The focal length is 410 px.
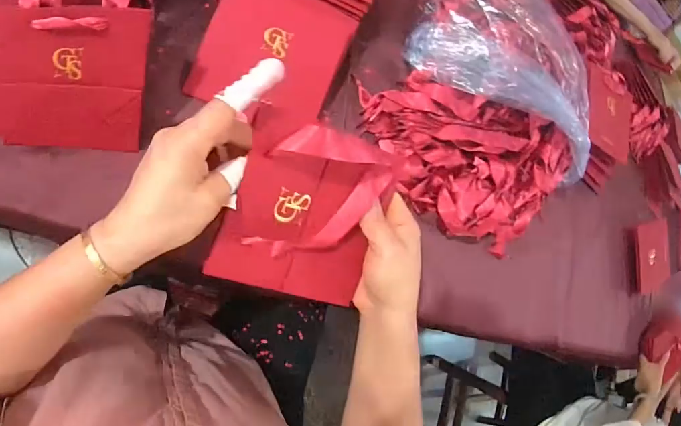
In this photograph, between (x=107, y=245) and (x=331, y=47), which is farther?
(x=331, y=47)

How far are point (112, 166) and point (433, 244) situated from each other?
0.371 meters

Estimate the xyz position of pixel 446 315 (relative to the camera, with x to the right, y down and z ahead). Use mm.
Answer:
(138, 124, 492)

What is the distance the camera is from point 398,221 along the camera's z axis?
0.347 meters

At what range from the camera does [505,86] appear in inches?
18.01

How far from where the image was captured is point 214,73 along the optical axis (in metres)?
0.376

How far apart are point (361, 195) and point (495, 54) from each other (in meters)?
0.272

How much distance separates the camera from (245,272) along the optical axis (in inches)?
12.05

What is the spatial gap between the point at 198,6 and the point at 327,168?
0.728 feet

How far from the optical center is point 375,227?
12.84 inches

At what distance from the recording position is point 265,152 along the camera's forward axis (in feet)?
0.933

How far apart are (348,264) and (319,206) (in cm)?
5.6

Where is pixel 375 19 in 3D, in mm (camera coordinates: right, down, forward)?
(61, -264, 524)

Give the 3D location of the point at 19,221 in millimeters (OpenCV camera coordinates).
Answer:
(-311, 6, 313)

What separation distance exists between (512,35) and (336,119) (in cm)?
26.0

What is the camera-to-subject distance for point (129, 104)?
31.0 centimetres

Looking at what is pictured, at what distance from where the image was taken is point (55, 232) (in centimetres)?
32.9

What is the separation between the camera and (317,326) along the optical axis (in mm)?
618

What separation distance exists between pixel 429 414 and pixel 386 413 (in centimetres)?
123.4
